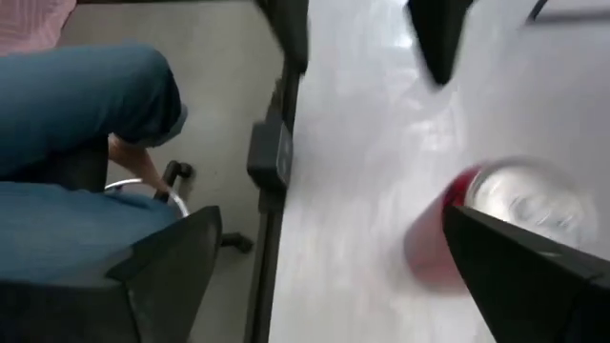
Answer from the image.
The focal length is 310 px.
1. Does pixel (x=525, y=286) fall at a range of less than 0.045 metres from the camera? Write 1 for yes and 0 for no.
0
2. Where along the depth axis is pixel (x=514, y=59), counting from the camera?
0.322 metres.
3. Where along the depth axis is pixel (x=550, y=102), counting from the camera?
0.297 metres.
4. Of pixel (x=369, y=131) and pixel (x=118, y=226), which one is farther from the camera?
Pixel (x=118, y=226).
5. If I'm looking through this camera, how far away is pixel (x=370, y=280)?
0.247 metres.
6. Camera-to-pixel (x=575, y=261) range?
0.068 metres.
